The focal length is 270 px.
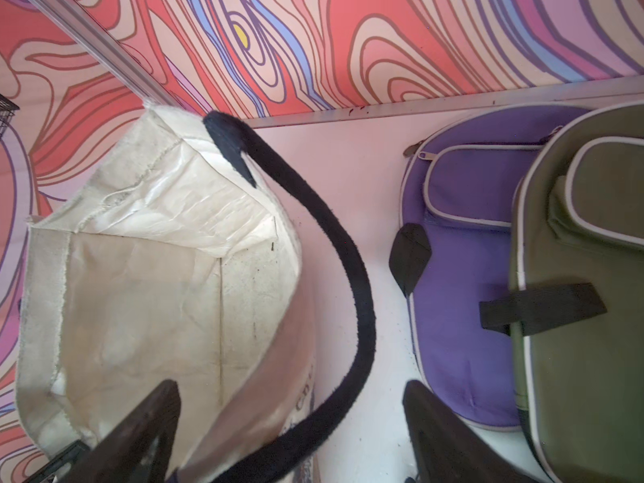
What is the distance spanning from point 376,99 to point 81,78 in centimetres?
50.6

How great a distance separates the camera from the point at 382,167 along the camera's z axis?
0.369 metres

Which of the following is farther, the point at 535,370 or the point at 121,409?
the point at 121,409

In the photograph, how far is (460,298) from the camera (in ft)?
0.871

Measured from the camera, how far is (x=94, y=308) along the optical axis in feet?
0.759

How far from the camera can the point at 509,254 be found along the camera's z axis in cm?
24.5

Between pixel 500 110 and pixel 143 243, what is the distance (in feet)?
1.317

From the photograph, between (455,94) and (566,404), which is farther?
(455,94)

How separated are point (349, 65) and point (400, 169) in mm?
155

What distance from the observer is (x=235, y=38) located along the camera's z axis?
0.389m

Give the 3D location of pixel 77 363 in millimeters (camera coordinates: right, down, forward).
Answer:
(-223, 104, 221)

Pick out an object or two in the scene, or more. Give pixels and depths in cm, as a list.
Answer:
- olive case (607, 312): 21.9 cm
- purple case (460, 271): 27.4 cm

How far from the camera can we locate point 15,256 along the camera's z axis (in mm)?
381

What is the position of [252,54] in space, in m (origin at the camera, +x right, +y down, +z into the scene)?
(-0.108, -0.268, 0.405)

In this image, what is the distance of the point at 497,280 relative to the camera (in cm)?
25.9

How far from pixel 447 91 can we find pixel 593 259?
25.0 cm

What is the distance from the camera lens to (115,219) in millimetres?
222

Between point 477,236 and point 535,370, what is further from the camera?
point 477,236
